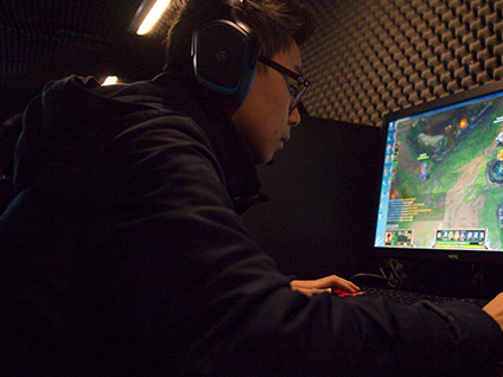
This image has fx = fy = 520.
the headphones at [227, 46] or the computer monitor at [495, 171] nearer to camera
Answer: Looks like the headphones.
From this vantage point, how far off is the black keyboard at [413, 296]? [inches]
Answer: Approximately 36.7in.
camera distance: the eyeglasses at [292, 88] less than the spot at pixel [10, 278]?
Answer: No.
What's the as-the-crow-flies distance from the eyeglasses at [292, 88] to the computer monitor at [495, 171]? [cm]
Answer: roughly 40.9cm
